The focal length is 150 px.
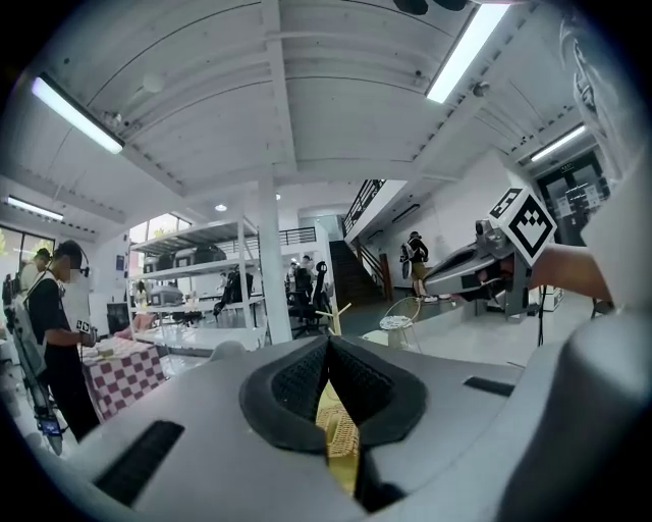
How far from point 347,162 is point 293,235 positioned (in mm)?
5499

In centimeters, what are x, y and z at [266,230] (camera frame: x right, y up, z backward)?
(-76.2, 35.4, -185.7)

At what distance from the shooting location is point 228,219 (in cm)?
140.5

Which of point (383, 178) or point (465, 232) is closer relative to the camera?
point (383, 178)

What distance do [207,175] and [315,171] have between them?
1668mm

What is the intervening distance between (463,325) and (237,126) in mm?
4175

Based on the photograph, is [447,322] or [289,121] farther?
[447,322]

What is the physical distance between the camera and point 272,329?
170.2 cm

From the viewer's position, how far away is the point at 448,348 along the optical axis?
1526mm

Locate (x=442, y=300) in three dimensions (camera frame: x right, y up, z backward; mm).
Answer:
(2463, -881, -2763)

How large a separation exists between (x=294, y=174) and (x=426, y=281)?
2.302 meters

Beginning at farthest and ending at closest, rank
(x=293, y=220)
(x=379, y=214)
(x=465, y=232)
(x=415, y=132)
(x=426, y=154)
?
(x=293, y=220)
(x=379, y=214)
(x=465, y=232)
(x=426, y=154)
(x=415, y=132)

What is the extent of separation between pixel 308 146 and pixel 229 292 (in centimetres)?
198.0

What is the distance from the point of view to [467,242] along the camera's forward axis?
2.514 meters

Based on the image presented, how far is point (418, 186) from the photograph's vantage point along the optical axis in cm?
297.8

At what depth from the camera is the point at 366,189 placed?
15.483ft

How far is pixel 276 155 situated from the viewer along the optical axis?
183.5 cm

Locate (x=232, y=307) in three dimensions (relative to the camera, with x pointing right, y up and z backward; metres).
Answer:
(-0.885, -0.458, -1.286)

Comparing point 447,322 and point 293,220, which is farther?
point 293,220

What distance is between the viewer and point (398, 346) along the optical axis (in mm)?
1876

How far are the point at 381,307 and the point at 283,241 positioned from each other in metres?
5.523

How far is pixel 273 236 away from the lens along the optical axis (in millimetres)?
1859

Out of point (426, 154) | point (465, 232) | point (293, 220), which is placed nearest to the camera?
point (426, 154)
